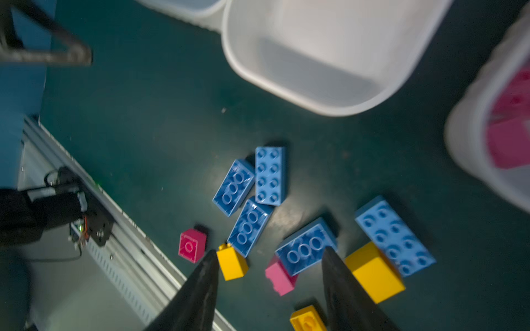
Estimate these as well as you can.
Prompt: Suppose the image is a map with north at the top. Is the blue brick at (383, 225) north of the small pink brick at (284, 282)?
[A] no
[B] yes
Response: B

Prompt: Starting above the yellow brick at (376, 275), does the gripper need to move right in the image to reach the small pink brick at (284, 282)?
[A] no
[B] yes
Response: A

Prompt: To open up the sideways distance to the yellow brick at (376, 275), should the arm shift right or left as seen by the wrist camera?
[A] left
[B] right
Response: A

Prompt: If the blue brick at (383, 225) is towed to the right on screen, is it being pulled toward the small pink brick at (284, 282)?
[A] yes
[B] no
Response: B

